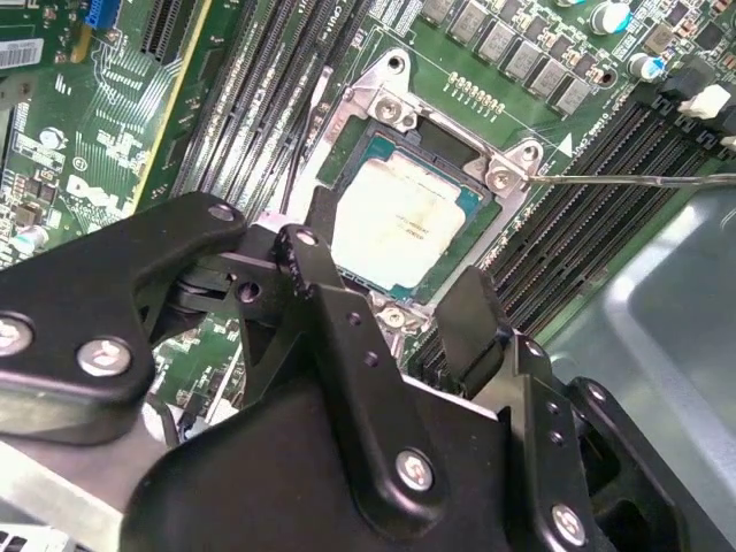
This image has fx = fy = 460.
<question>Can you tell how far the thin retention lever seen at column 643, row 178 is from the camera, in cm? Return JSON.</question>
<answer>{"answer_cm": 16.0}</answer>
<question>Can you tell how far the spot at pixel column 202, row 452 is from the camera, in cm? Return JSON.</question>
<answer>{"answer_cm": 6.0}</answer>
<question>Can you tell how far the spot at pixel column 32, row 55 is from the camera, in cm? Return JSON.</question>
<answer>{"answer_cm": 12.1}</answer>
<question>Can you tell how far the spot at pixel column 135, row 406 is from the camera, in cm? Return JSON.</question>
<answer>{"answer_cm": 6.1}</answer>
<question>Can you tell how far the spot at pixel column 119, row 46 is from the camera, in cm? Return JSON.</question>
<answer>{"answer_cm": 14.8}</answer>
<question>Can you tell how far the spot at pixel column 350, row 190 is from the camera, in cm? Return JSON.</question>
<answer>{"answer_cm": 16.2}</answer>
